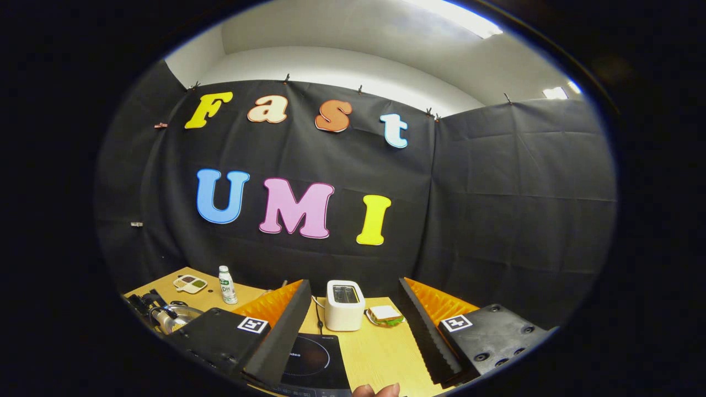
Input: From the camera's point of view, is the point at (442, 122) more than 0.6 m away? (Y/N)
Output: Y
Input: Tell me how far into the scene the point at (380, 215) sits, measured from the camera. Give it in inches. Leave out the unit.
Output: 40.4
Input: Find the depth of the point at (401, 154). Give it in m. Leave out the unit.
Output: 1.109
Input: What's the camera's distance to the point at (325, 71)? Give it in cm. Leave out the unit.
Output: 115.8
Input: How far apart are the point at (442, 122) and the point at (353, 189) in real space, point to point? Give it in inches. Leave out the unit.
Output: 41.6
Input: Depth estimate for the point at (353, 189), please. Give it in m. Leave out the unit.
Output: 0.992
